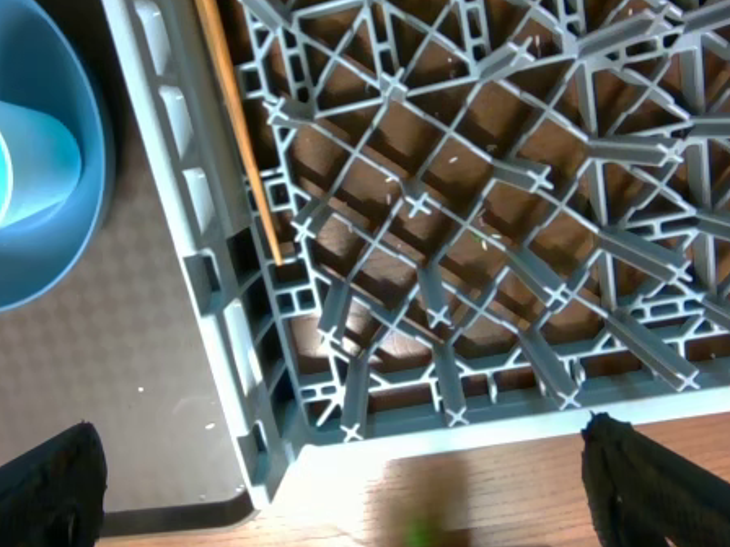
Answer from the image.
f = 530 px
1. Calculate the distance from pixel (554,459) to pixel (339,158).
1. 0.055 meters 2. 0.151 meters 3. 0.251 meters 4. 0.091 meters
3
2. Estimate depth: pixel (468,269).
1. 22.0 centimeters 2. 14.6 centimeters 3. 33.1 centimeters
3
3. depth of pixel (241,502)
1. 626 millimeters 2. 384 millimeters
2
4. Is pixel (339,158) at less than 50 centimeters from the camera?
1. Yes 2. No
1
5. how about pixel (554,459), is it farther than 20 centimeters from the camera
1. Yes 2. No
1
